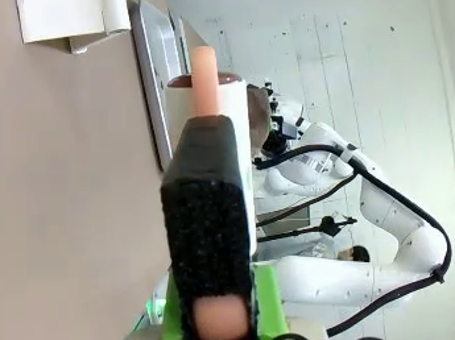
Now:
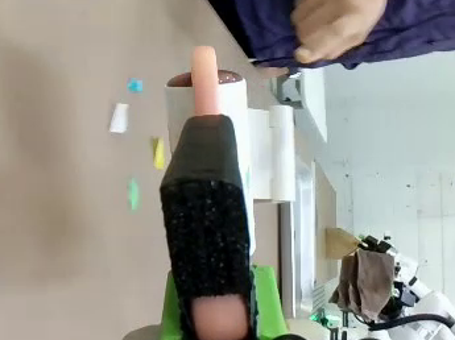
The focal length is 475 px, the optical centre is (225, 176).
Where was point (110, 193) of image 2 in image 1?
out of view
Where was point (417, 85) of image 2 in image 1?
out of view
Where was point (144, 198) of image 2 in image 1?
out of view
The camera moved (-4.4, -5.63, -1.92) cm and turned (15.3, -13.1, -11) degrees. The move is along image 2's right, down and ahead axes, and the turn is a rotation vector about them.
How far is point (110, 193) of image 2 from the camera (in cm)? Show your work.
Match in image 1: out of view, so can't triangulate
Depth ≈ 33.9 cm
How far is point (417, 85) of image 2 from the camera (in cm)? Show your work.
Match in image 1: out of view, so can't triangulate
Depth ≈ 386.2 cm
